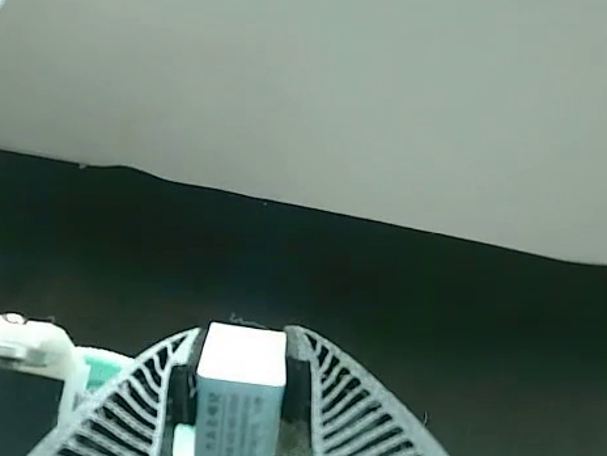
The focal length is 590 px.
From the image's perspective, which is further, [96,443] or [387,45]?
[387,45]

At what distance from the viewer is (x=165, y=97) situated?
1.441 feet

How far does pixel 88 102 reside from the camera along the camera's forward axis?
1.525 feet

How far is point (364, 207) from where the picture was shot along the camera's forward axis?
0.469m

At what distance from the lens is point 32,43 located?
1.404 ft

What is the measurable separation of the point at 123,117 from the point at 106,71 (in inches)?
1.70

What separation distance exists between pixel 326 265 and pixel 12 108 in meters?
0.294

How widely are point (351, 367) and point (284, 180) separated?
14.29 inches

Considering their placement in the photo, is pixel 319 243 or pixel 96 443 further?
pixel 319 243

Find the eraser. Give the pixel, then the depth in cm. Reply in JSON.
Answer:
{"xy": [237, 450], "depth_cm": 11.7}

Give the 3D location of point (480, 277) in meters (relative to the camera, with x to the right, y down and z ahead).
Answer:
(0.128, 0.036, 0.440)

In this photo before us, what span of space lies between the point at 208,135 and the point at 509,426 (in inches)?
11.39

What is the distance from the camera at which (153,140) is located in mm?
478

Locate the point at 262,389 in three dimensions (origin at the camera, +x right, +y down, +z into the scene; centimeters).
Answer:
(-0.8, 3.1, 11.4)

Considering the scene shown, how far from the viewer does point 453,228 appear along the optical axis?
0.462 metres

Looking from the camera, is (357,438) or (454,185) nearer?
(357,438)

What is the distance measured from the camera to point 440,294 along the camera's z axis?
1.412ft

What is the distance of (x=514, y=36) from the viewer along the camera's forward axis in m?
0.343
